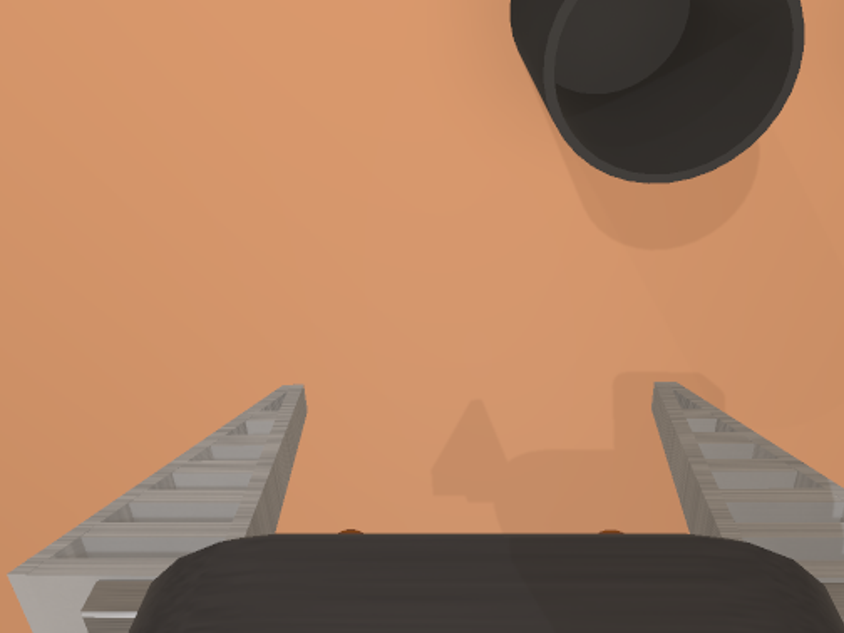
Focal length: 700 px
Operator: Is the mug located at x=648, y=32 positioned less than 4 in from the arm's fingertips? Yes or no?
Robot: No
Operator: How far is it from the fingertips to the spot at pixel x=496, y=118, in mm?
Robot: It measures 163 mm.
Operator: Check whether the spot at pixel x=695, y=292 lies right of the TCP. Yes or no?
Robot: Yes
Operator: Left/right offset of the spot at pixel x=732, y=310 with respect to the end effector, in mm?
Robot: From here, 126 mm to the right.
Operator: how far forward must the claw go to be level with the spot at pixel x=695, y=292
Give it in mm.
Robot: Looks like 169 mm.
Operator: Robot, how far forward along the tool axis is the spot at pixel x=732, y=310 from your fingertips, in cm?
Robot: About 17.1 cm along the axis.
